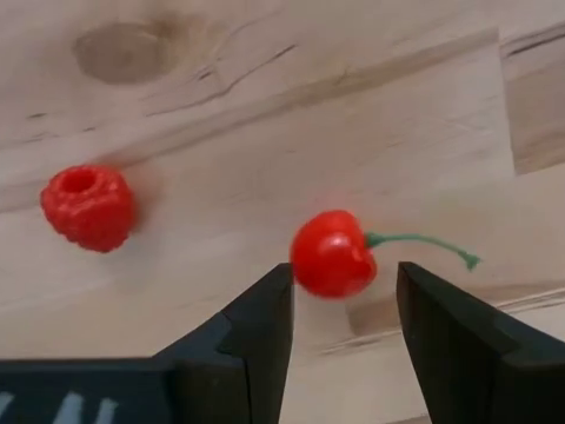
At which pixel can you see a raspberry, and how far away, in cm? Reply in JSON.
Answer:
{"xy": [88, 206], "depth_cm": 10.9}

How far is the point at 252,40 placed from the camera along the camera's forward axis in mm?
107

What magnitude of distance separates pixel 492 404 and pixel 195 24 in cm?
11.2

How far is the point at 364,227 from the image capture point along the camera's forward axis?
12.2 cm

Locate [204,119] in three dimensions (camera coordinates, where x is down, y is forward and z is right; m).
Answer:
(-0.027, 0.116, -0.023)

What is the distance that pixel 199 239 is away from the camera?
5.10 inches

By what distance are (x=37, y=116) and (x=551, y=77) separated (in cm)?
15.1

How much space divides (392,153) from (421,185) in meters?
0.014

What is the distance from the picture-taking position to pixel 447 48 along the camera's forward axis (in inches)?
4.03

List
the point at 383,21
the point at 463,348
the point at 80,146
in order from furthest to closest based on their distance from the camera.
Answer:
the point at 80,146
the point at 383,21
the point at 463,348

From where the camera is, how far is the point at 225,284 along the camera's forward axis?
0.442 feet

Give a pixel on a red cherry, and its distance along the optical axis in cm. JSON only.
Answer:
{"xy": [332, 254], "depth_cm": 11.3}

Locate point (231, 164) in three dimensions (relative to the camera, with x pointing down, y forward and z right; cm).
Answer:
(-1.5, 12.0, -1.5)

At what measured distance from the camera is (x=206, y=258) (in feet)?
0.433

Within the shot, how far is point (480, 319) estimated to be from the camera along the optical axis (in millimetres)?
67

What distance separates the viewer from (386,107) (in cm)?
10.9

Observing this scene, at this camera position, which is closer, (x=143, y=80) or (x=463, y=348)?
(x=463, y=348)

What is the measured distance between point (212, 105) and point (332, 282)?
63 millimetres

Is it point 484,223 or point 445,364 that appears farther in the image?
point 484,223
